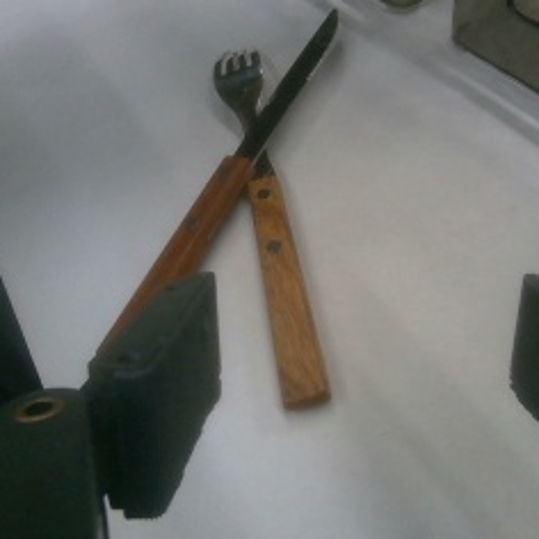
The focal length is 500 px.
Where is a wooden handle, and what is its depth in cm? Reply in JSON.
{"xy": [302, 380], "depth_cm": 16.3}
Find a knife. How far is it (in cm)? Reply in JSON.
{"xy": [188, 243], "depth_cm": 19.2}
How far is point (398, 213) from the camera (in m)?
0.204
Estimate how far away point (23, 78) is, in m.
0.285
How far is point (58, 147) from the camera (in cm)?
25.2
